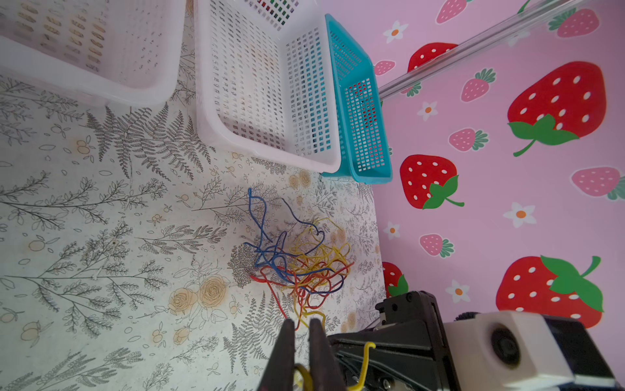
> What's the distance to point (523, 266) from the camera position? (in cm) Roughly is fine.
about 57 cm
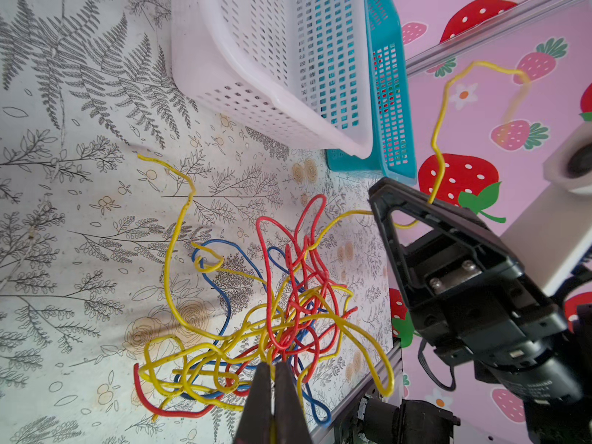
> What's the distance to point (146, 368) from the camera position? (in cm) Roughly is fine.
about 18 cm
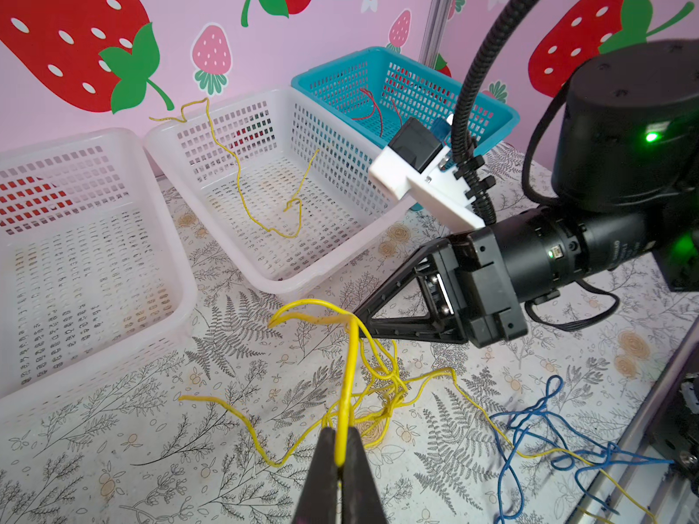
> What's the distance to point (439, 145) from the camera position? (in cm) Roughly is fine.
about 20 cm
